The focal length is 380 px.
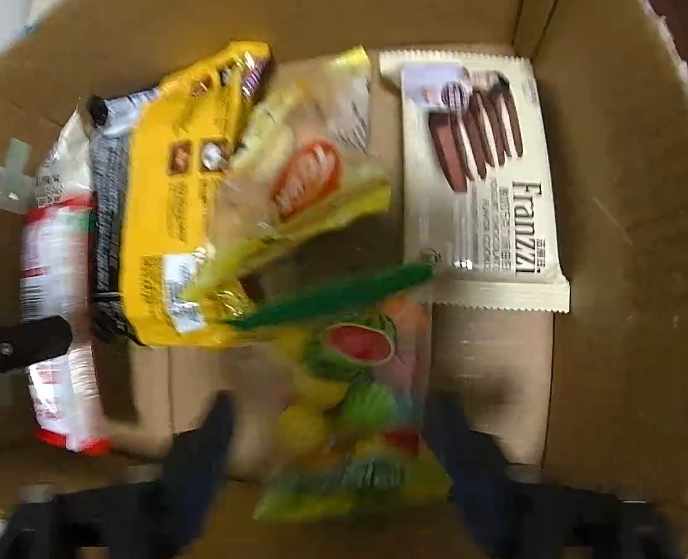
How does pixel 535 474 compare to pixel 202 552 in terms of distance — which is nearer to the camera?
pixel 535 474

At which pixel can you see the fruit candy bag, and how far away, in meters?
(355, 400), 0.141 meters

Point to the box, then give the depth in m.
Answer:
[645, 227], 0.088 m

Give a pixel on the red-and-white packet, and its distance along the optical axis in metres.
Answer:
[58, 264], 0.162 metres

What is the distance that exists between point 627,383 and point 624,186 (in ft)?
0.208

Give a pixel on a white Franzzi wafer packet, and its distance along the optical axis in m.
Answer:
(485, 178), 0.136 m

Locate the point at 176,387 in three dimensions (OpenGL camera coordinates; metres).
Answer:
(-0.093, -0.059, -0.191)

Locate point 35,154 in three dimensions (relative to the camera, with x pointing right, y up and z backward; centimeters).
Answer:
(-22.0, 9.4, -19.7)

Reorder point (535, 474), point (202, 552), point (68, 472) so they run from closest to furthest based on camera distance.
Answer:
point (535, 474), point (202, 552), point (68, 472)

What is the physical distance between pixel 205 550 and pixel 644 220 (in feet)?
0.629

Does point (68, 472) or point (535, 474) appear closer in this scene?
point (535, 474)

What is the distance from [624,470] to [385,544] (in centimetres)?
9.3

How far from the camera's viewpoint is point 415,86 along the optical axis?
143mm

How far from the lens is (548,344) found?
153 mm

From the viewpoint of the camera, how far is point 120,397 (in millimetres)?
198

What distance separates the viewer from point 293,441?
0.145 m

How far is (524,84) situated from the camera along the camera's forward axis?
0.440 ft

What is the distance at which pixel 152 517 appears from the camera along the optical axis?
0.197 feet

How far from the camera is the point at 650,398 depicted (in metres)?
0.082

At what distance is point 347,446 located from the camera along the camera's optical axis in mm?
140

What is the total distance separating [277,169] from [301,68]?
0.104 meters
